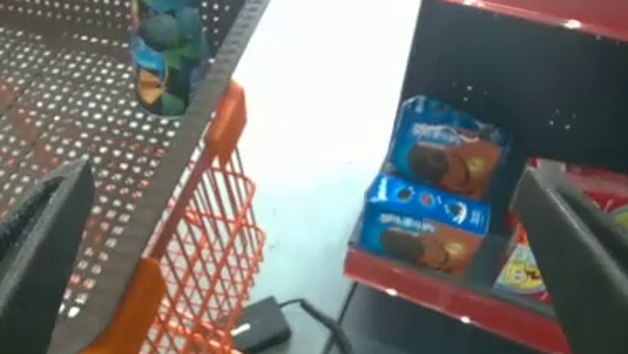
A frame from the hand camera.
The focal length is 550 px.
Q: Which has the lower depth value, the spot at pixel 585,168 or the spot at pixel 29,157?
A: spot at pixel 29,157
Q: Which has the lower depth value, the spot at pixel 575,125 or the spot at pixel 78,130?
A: spot at pixel 78,130
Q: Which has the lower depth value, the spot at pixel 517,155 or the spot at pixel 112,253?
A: spot at pixel 112,253
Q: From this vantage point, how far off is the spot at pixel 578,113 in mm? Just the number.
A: 720
